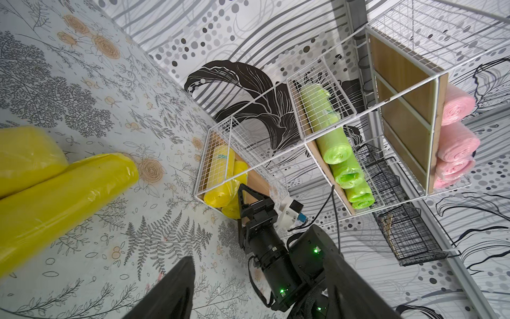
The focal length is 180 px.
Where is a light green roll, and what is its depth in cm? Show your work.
Position in the image: (348, 172)
Edges: (335, 179), (360, 167)
Size in the image = √((360 − 335)² + (179 − 167)²) = 28 px
True size ≈ 4.8 cm
Distance = focal length × true size / size in the image = 180 × 4.8 / 28 = 30.9 cm
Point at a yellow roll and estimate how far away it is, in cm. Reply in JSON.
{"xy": [59, 201], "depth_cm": 16.8}
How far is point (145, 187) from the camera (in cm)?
28.5
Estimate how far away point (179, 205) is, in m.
0.33
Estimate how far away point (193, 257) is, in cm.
31.1
